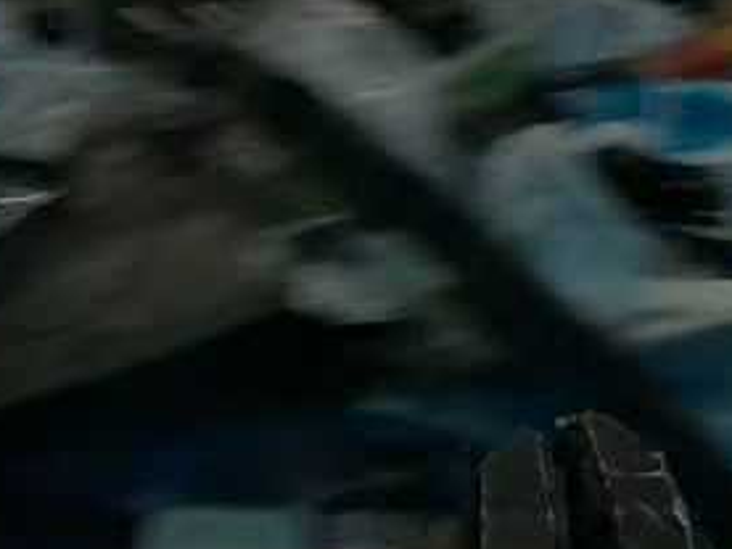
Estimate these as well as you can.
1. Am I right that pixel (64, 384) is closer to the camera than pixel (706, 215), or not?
yes
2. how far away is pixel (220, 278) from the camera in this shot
12.5 inches
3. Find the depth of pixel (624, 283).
12.7 inches
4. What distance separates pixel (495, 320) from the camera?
11.6 inches
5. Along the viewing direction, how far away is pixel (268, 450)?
12.1 inches
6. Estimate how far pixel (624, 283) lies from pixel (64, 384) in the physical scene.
6.3 inches
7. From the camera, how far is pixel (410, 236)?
12.4 inches
